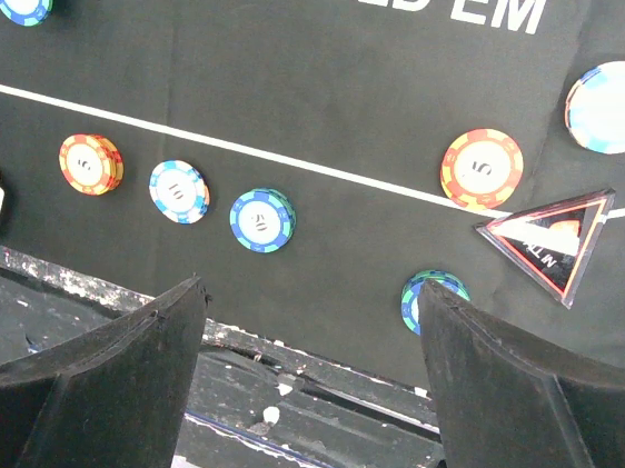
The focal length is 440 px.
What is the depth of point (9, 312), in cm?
38.9
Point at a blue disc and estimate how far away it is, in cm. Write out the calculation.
Position in the image: (263, 218)
Endpoints: (234, 235), (291, 206)
Span in pixels = √((291 − 234)² + (235 − 206)²) = 64 px
Real span ≈ 4.2 cm
Distance from the camera = focal length × real span / span in pixels = 440 × 4.2 / 64 = 28.9 cm
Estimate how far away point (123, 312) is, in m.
0.360
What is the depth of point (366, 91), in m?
0.243
